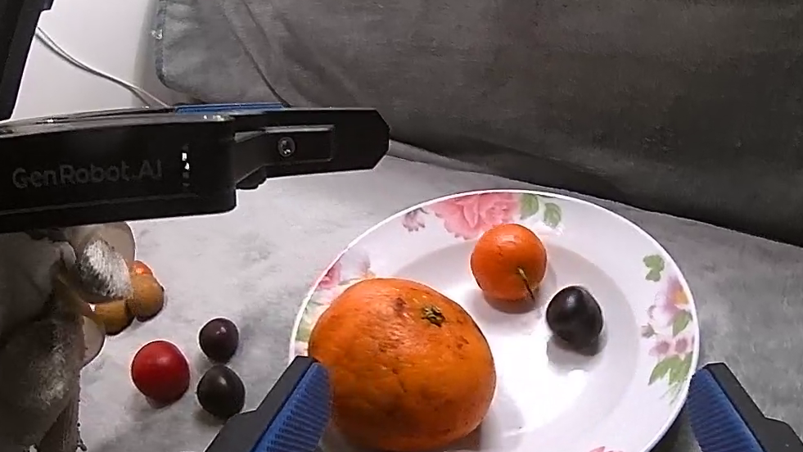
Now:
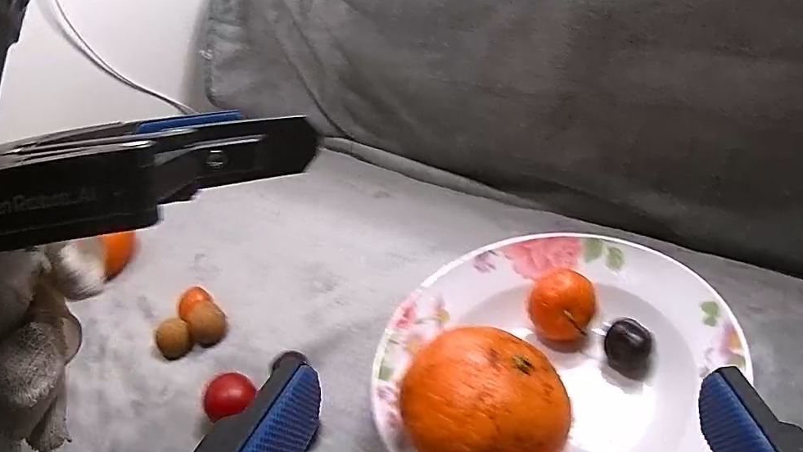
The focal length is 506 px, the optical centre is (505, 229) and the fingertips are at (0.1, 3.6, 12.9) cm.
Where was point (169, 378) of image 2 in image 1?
[106, 353]
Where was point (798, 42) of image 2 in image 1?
out of view
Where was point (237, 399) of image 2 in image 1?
[164, 367]
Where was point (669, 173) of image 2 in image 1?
[611, 126]
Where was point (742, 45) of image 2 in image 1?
out of view
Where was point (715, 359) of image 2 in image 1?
[658, 317]
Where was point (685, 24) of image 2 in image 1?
out of view
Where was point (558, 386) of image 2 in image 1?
[476, 340]
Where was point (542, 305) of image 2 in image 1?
[486, 265]
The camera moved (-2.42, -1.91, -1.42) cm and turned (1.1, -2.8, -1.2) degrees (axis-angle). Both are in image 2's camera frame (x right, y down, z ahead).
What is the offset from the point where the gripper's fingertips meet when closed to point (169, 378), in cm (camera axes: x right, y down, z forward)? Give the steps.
In image 1: (106, 353)
Lens distortion: too large to triangulate
Depth by eye ≈ 25.6 cm
Right of the camera ≈ -21.1 cm
Down from the camera ≈ 9.4 cm
From the fingertips = (right, down, depth) - fingertips = (-21.1, 9.4, 25.6) - (0.1, 3.6, 12.9) = (-21.2, 5.8, 12.7) cm
Between the fingers? no
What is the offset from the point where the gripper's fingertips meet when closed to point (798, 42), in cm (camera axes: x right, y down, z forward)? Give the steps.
In image 1: out of view, so can't triangulate
Depth by eye ≈ 22.5 cm
Right of the camera ≈ 15.8 cm
Down from the camera ≈ -10.0 cm
From the fingertips = (right, down, depth) - fingertips = (15.8, -10.0, 22.5) - (0.1, 3.6, 12.9) = (15.7, -13.6, 9.6) cm
Between the fingers? no
